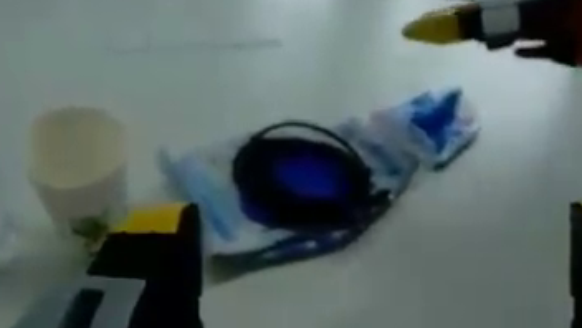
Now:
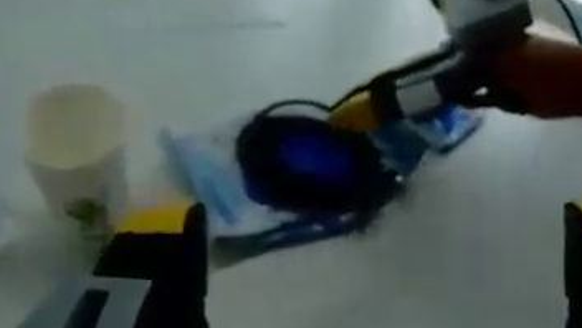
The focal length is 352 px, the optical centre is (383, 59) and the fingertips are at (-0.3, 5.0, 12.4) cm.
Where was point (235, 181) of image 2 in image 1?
[232, 200]
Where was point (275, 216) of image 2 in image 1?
[270, 234]
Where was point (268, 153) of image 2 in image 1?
[264, 173]
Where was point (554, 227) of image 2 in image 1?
[550, 238]
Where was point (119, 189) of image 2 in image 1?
[120, 208]
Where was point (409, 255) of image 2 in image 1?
[402, 270]
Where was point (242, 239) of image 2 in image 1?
[238, 256]
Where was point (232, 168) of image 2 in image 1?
[229, 188]
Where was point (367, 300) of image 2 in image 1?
[361, 314]
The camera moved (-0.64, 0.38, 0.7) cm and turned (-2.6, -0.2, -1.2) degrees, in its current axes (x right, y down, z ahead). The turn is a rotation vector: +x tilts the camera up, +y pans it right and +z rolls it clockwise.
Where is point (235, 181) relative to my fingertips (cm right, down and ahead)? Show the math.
Match in image 1: (232, 200)
Lens distortion: too large to triangulate
Depth by eye ~ 22.6 cm
Right of the camera ~ -10.6 cm
Down from the camera ~ 8.8 cm
Offset = (right, down, depth) - fingertips = (-10.6, 8.8, 22.6) - (-0.3, 5.0, 12.4) = (-10.3, 3.8, 10.2) cm
Between the fingers? no
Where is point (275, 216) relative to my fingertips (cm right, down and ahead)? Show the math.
Match in image 1: (270, 234)
Lens distortion: too large to triangulate
Depth by eye ~ 20.9 cm
Right of the camera ~ -7.2 cm
Down from the camera ~ 10.4 cm
Offset = (right, down, depth) - fingertips = (-7.2, 10.4, 20.9) - (-0.3, 5.0, 12.4) = (-6.9, 5.4, 8.5) cm
Between the fingers? no
